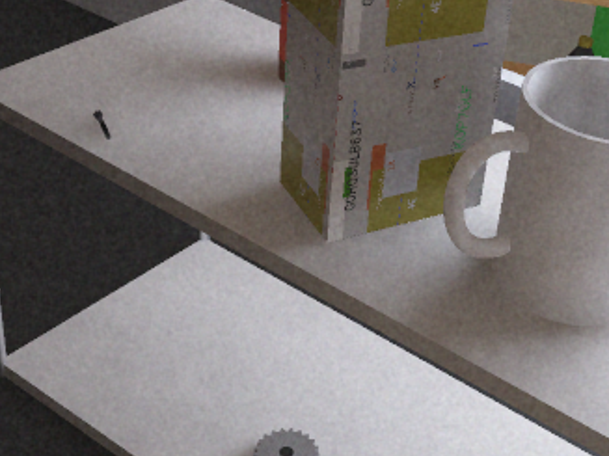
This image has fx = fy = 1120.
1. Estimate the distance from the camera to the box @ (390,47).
~53.4cm
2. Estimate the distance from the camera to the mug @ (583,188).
~49.9cm
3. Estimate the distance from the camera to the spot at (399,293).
~55.9cm
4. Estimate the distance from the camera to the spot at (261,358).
~84.7cm
